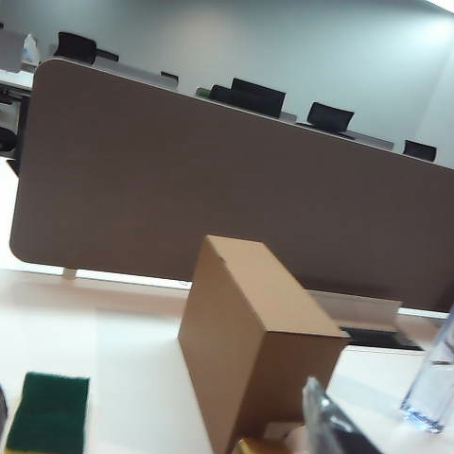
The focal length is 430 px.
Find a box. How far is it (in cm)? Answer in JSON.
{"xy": [256, 335], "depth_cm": 41.2}
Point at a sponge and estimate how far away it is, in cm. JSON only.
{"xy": [48, 425], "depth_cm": 41.6}
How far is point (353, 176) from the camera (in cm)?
80.1
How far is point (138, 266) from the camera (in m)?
0.762
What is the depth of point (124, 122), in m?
0.657
